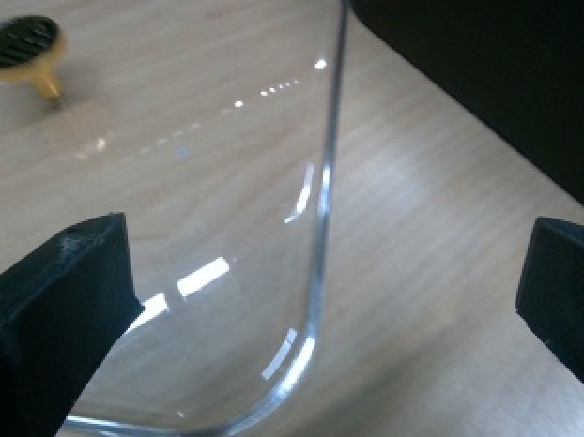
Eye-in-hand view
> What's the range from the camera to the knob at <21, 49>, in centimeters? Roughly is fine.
15
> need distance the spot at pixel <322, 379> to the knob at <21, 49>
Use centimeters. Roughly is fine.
16
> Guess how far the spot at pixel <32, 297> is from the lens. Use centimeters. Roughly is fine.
6
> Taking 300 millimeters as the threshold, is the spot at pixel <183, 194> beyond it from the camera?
no
